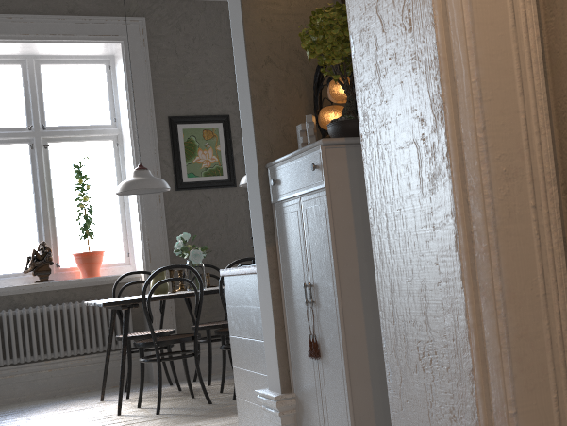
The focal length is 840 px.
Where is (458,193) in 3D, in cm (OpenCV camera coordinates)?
(32, -4, 151)

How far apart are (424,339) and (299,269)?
5.87ft

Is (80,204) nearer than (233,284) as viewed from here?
No

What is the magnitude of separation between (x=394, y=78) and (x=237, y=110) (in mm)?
5627

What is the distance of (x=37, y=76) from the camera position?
7.12 meters

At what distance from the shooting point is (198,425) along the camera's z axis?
4713mm

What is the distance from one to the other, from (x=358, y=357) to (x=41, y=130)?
187 inches

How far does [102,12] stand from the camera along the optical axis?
6947mm

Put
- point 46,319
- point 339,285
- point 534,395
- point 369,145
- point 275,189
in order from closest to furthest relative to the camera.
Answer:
point 534,395 → point 369,145 → point 339,285 → point 275,189 → point 46,319

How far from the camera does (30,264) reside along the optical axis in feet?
22.3

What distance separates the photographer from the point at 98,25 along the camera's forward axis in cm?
690

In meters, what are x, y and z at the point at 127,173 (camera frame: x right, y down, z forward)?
(-1.29, -0.33, 7.17)

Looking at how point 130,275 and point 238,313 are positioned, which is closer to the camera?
point 238,313

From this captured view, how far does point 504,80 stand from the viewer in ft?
5.03

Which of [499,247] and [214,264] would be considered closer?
[499,247]

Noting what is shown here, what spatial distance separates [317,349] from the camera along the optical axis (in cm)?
328

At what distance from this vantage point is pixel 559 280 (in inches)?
60.3

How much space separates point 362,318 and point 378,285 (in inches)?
50.2

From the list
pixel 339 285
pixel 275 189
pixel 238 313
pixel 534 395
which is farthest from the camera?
pixel 238 313

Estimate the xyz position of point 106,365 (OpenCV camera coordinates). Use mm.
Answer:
(-1272, 1098, 6154)

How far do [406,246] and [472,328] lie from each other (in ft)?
0.87

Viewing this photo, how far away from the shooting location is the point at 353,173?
10.2 ft

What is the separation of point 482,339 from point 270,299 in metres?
2.23
